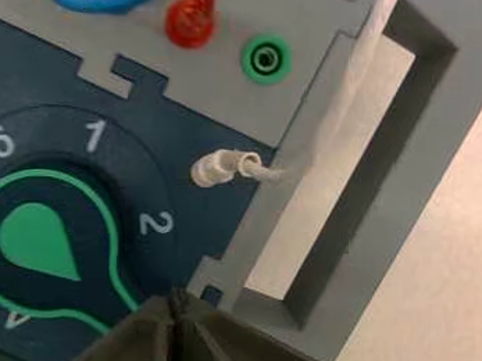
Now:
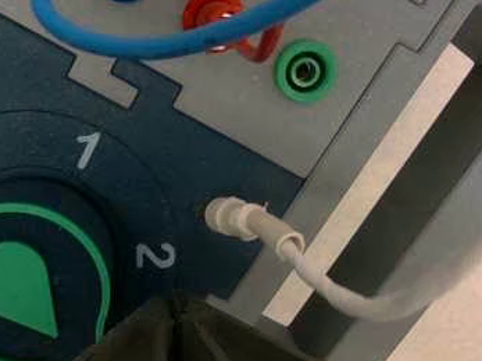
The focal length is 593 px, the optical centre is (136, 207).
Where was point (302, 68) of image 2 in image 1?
[263, 56]
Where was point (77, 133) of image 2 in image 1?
[86, 122]
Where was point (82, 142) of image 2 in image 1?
[90, 129]
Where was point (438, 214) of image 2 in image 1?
[392, 173]
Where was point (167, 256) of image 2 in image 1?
[166, 222]
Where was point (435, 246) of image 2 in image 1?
[393, 201]
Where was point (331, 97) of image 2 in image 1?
[289, 78]
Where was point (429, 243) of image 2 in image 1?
[388, 199]
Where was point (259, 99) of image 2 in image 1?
[231, 84]
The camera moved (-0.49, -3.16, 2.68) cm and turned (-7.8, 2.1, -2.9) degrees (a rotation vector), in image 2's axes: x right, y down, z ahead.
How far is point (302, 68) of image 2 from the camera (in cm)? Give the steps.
Match in image 1: (263, 56)
Lens distortion: small
Without the rotation = (263, 56) rotated by (7.8, -2.1, 2.9) degrees = (255, -26)
Parallax in y = -26 - 68 = -94 px
Pixels from centre = -26 - 207 = -233 px
Depth = (focal length * move down - pixels from centre * move ahead) / parallax = (593 * (-3.16) - (-233) * 2.68) / (-94) = (-1873.88 - (-624.44)) / (-94) = -1249.44 / (-94) = 13.3 cm
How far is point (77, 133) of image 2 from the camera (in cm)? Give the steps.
Match in image 1: (86, 122)
Lens distortion: small
Without the rotation = (86, 122) rotated by (7.8, -2.1, 2.9) degrees = (69, 34)
Parallax in y = 34 - 133 = -99 px
Pixels from centre = 34 - 207 = -173 px
Depth = (focal length * move down - pixels from centre * move ahead) / parallax = (593 * (-3.16) - (-173) * 2.68) / (-99) = (-1873.88 - (-463.64)) / (-99) = -1410.24 / (-99) = 14.2 cm
